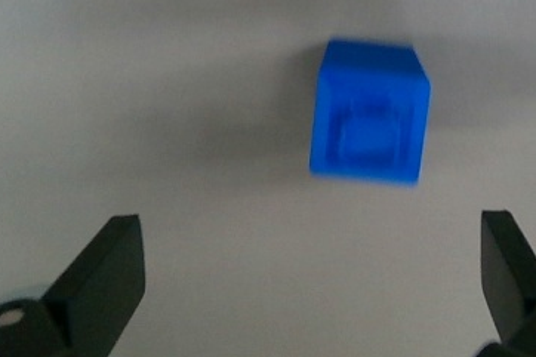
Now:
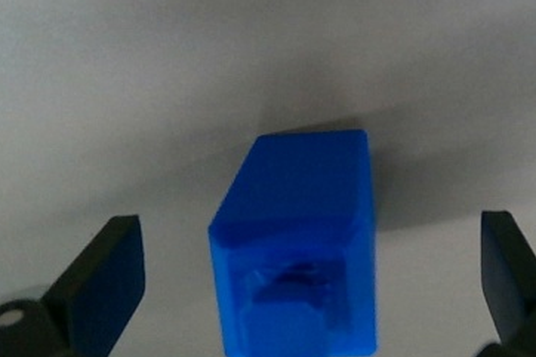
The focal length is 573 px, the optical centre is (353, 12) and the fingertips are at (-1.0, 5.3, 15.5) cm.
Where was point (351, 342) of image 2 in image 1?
[403, 171]
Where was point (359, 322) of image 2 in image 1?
[411, 153]
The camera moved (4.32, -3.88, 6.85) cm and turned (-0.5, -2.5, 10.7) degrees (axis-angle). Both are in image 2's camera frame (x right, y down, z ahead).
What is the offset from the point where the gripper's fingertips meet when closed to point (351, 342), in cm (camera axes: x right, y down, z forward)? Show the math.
Same point in image 1: (403, 171)
Lens distortion: small
Without the rotation = (403, 171) rotated by (0.5, 2.5, -10.7) degrees = (456, 152)
Disparity in y = 152 - 342 = -190 px
Pixels from centre = 152 - 12 = 140 px
Depth = (focal length · move down - pixels from centre · move ahead) / disparity = (573 · (-3.88) - 140 · 6.85) / (-190) = (-2223.24 - 959) / (-190) = -3182.24 / (-190) = 16.7 cm
Right of the camera = (x - centre x) · depth / focal length = (351 - 353) · 16.7 / 573 = -0.1 cm
Down from the camera = (y - centre y) · depth / focal length = (342 - 12) · 16.7 / 573 = 9.6 cm
Offset = (right, down, depth) - fingertips = (-0.1, 9.6, 16.7) - (-1.0, 5.3, 15.5) = (0.9, 4.3, 1.2) cm
Would closing now pinch that exact spot? no
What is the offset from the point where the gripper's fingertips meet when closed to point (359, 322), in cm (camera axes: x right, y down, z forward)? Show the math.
Same point in image 1: (411, 153)
Lens distortion: small
Without the rotation = (411, 153) rotated by (0.5, 2.5, -10.7) degrees = (461, 133)
Disparity in y = 133 - 322 = -189 px
Pixels from centre = 133 - 12 = 121 px
Depth = (focal length · move down - pixels from centre · move ahead) / disparity = (573 · (-3.88) - 121 · 6.85) / (-189) = (-2223.24 - 828.85) / (-189) = -3052.09 / (-189) = 16.1 cm
Right of the camera = (x - centre x) · depth / focal length = (359 - 353) · 16.1 / 573 = 0.2 cm
Down from the camera = (y - centre y) · depth / focal length = (322 - 12) · 16.1 / 573 = 8.7 cm
Offset = (right, down, depth) - fingertips = (0.2, 8.7, 16.1) - (-1.0, 5.3, 15.5) = (1.2, 3.4, 0.6) cm
Would closing now pinch that exact spot? no
